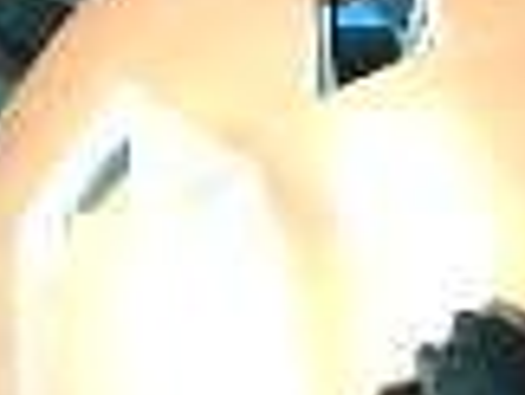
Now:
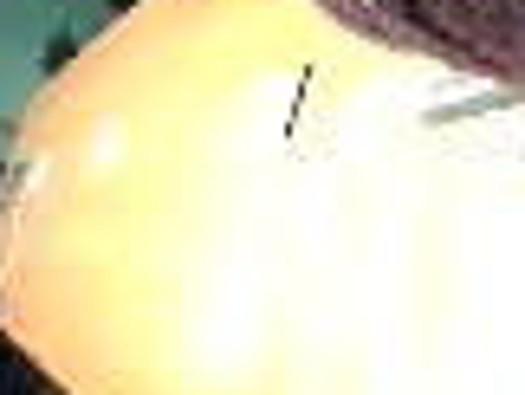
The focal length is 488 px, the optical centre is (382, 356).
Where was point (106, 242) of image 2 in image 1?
out of view
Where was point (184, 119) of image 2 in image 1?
[7, 260]
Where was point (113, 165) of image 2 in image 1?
out of view
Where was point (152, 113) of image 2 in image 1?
out of view
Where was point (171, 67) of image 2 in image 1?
out of view
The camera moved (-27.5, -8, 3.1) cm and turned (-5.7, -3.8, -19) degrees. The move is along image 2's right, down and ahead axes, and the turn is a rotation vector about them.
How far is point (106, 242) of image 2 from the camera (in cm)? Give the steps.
Same point in image 1: out of view, so can't triangulate
Depth ≈ 114.6 cm
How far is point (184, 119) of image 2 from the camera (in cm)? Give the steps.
Same point in image 1: (7, 260)
Lens distortion: too large to triangulate
Depth ≈ 102.0 cm
